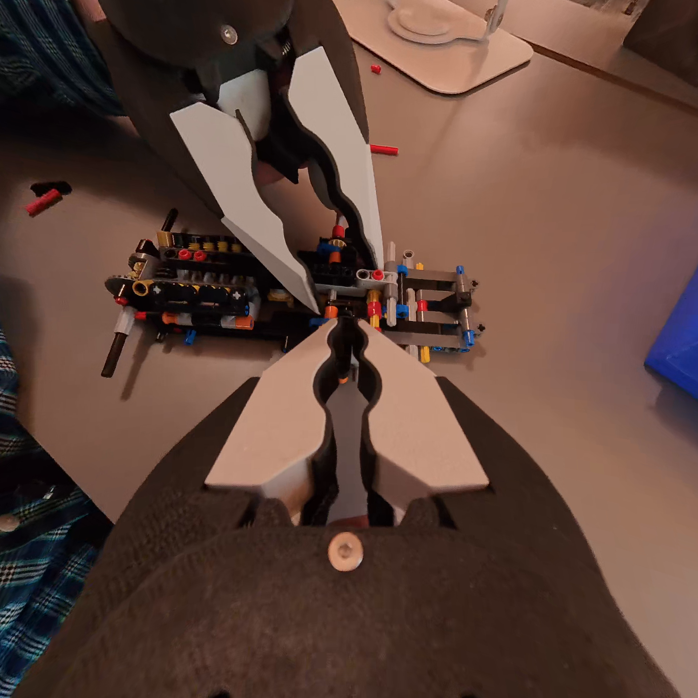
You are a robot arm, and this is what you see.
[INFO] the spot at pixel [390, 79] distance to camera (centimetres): 30.3
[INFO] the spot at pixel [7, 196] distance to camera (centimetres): 20.9
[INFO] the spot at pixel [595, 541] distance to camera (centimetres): 14.4
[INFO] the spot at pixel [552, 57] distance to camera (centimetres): 34.2
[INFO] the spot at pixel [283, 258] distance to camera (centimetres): 14.0
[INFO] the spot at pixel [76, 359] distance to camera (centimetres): 16.5
